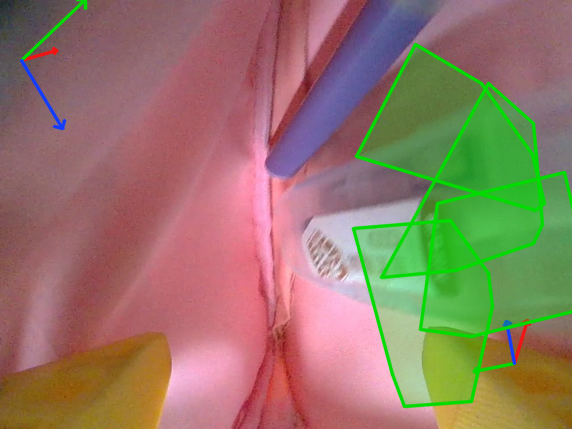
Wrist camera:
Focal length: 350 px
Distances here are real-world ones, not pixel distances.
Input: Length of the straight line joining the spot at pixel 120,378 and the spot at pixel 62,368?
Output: 14 millimetres.
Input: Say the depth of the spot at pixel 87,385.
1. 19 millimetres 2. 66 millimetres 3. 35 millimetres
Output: 2.
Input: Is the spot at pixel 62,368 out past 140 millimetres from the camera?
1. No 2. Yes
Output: 1.
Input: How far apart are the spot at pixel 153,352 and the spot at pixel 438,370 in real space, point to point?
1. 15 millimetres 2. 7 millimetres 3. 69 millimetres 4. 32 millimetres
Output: 3.
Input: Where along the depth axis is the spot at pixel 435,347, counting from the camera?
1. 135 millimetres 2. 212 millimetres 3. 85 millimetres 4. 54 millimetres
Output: 3.
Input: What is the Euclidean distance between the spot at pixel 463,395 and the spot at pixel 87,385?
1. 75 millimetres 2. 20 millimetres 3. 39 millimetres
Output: 1.
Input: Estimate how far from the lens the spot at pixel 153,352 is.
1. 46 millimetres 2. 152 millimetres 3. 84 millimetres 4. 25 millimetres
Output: 3.
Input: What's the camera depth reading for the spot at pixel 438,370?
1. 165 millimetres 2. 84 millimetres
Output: 2.
